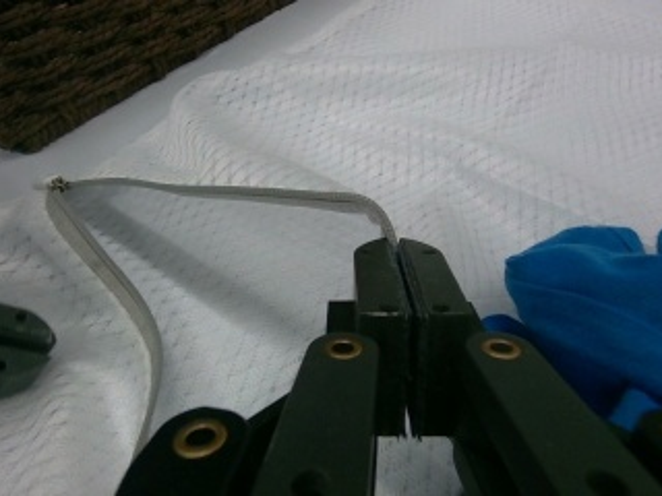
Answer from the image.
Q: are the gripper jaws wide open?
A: no, they're nearly closed
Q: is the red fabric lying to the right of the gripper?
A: fabric there is blue, not red
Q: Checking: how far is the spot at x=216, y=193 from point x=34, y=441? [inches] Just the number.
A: 4.1
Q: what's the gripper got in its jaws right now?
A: It's pinching the edge trim of a white mesh fabric.
